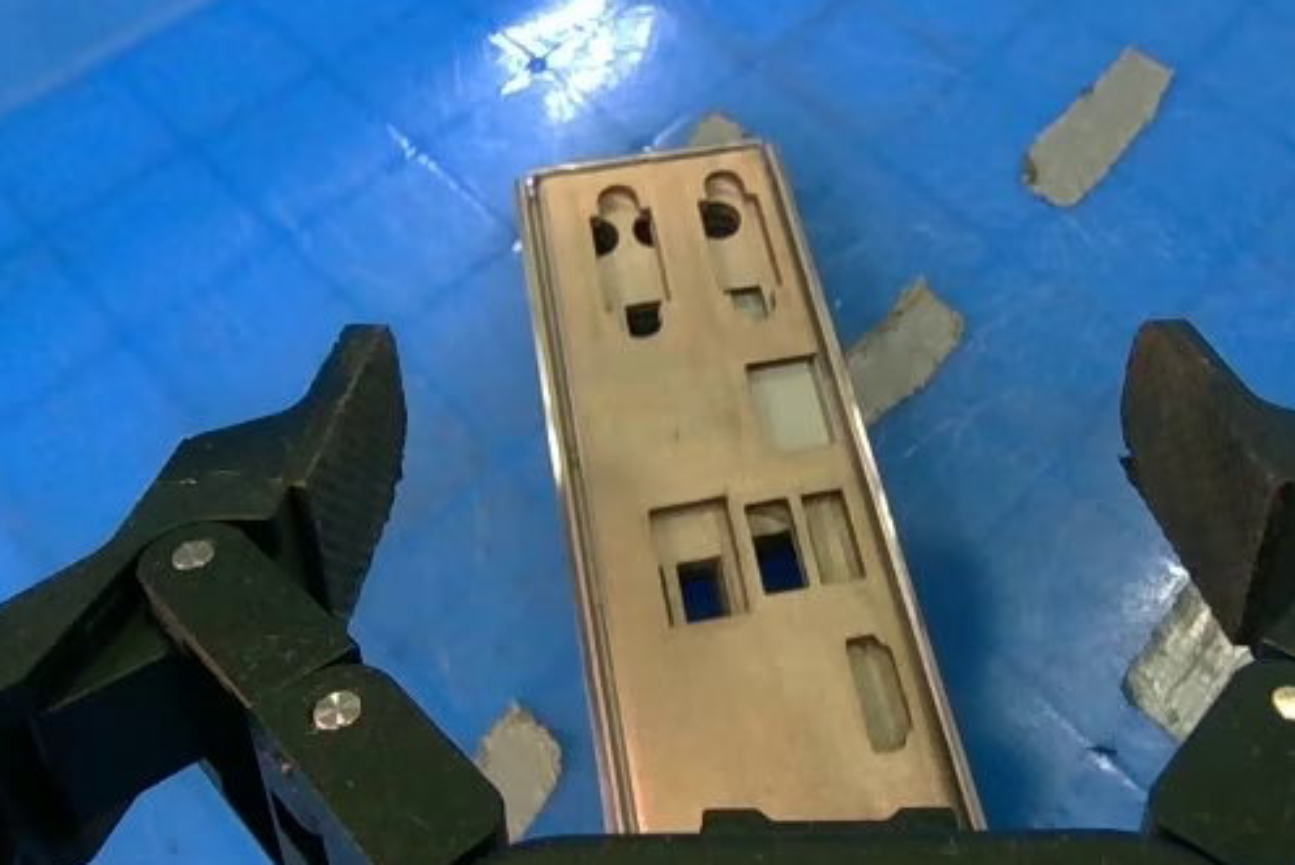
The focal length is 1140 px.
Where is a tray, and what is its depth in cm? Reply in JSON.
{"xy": [737, 508], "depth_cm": 16.7}
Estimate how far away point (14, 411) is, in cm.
19.9
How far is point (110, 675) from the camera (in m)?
0.098
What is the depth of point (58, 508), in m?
0.187
